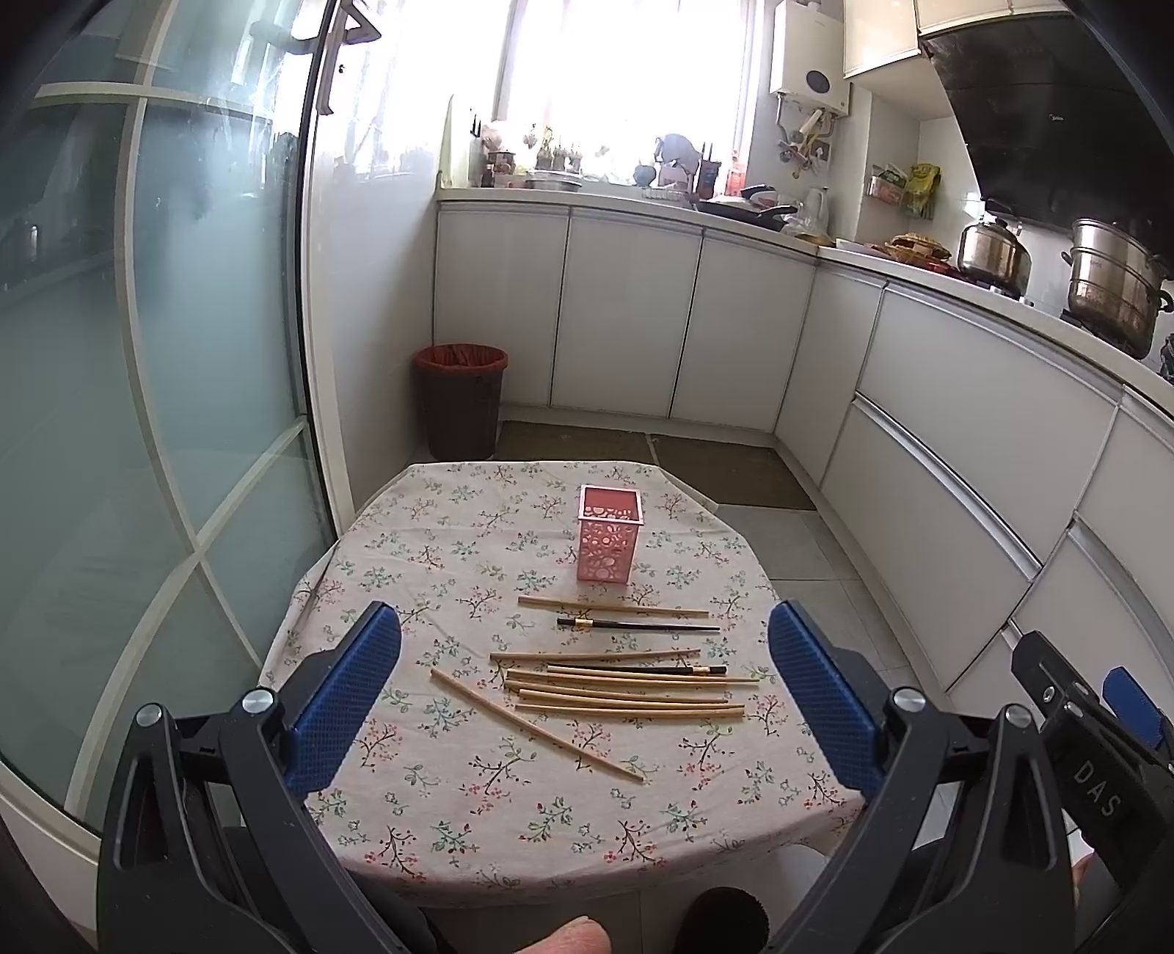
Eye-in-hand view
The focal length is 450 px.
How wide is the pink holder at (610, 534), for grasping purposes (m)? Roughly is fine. Something like 0.07 m.
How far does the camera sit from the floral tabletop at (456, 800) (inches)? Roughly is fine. 12 in or so.
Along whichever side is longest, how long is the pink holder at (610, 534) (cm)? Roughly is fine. About 13 cm.
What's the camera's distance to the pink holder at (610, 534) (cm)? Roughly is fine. 54 cm.
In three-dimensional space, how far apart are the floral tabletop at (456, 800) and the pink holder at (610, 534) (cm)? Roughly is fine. It comes to 35 cm.
